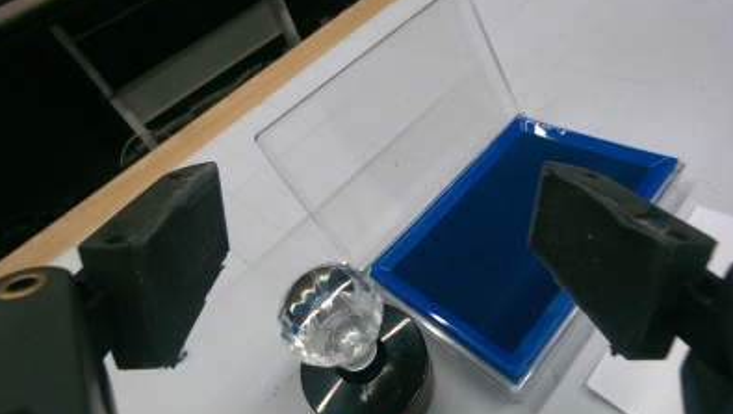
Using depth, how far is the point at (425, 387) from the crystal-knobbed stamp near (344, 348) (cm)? about 4.8 cm
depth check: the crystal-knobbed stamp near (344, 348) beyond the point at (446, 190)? nope
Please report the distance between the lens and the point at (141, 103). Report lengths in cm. about 146.2 cm
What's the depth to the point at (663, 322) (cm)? about 7.2 cm
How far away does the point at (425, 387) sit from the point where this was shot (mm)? about 152 mm
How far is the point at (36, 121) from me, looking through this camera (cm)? about 132.9 cm
